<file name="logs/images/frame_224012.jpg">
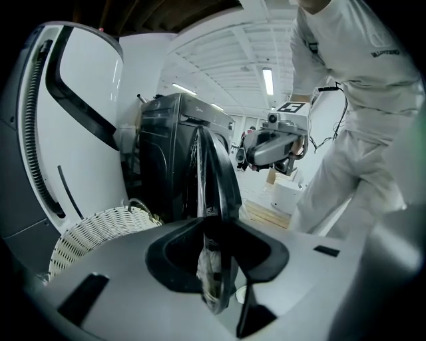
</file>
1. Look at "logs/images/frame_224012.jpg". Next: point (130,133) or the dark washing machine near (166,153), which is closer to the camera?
The dark washing machine near (166,153).
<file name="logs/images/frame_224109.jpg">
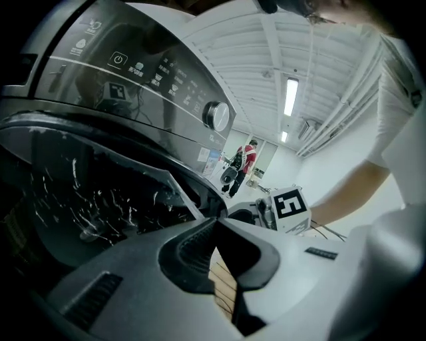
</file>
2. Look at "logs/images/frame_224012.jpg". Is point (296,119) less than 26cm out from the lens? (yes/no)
Yes.
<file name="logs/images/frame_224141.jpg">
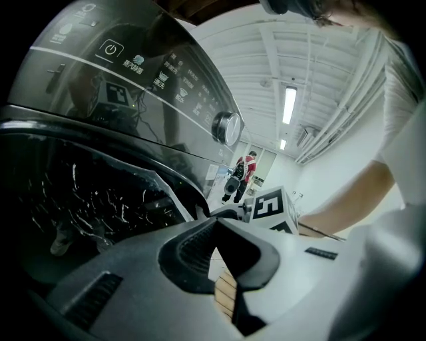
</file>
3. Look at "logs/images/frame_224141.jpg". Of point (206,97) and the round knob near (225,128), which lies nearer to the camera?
Point (206,97).
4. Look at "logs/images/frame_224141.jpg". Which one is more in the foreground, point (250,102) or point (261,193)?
Point (261,193).
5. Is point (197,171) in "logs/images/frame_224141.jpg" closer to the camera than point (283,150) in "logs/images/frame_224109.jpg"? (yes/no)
Yes.
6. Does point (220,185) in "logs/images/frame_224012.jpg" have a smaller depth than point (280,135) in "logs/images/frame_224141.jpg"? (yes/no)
Yes.
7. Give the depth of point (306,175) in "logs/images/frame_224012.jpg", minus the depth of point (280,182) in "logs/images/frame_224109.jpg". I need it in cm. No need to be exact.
-217cm.
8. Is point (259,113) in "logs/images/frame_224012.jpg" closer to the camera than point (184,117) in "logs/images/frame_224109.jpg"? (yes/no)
No.
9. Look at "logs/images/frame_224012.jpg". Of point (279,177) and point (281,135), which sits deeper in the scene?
Point (279,177).
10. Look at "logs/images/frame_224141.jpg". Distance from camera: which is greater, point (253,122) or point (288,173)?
Point (288,173).
